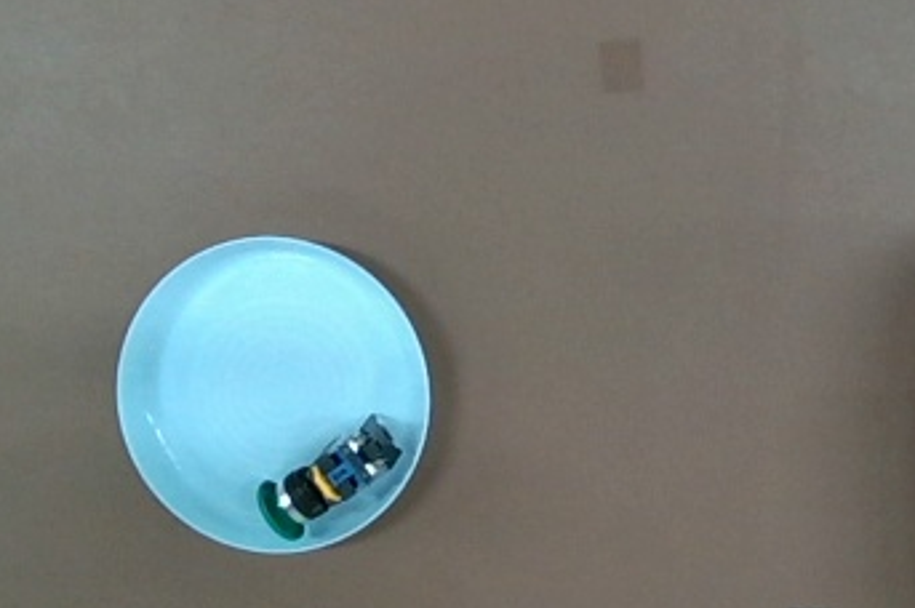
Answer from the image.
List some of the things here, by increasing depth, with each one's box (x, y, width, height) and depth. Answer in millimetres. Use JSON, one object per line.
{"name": "small toy figure", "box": [259, 416, 144, 125], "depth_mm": 576}
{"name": "light blue plate", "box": [117, 237, 312, 318], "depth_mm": 611}

